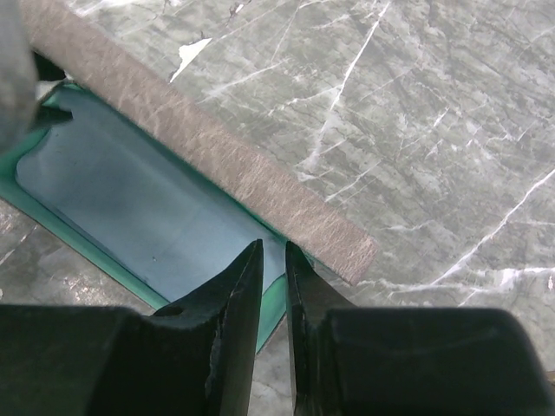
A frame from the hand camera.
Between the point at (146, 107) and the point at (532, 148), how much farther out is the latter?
About 0.116m

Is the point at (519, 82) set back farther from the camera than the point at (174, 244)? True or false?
True

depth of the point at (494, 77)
About 0.224m

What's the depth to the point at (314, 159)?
About 0.199m

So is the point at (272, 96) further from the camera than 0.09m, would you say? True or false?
True

